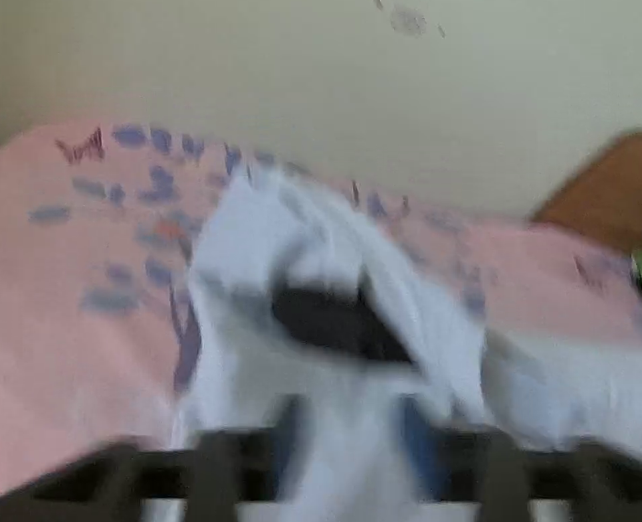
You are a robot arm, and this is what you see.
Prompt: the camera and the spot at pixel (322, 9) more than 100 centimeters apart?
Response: no

